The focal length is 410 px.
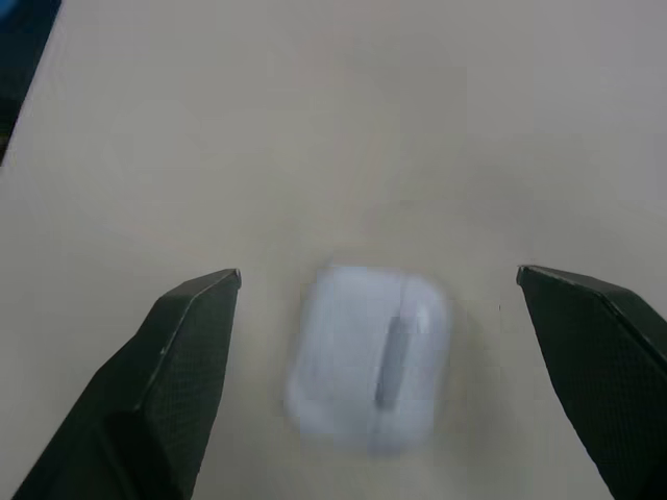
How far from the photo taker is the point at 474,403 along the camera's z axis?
9.7 centimetres

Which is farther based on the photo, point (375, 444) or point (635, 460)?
point (375, 444)

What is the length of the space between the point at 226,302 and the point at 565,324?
70mm

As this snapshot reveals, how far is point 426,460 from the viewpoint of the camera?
0.312 feet

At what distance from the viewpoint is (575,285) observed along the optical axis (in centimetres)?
7.7

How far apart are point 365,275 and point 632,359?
0.062 metres

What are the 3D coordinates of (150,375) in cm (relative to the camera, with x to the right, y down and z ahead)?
(-2.6, 1.8, 5.8)

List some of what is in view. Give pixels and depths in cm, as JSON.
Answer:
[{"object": "small white case", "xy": [367, 358], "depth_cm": 10.3}]

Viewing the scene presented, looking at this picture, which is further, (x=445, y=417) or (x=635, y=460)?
(x=445, y=417)

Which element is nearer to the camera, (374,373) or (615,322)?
(615,322)

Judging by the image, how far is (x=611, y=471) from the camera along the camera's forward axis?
0.067 meters

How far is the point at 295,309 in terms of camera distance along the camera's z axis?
11.2 cm

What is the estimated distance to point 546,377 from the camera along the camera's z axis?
96 mm

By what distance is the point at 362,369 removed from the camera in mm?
103

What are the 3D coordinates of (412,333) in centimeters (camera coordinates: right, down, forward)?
(2.0, 2.1, 10.4)

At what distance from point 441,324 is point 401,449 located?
3.2 cm

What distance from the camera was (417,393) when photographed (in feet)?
0.325
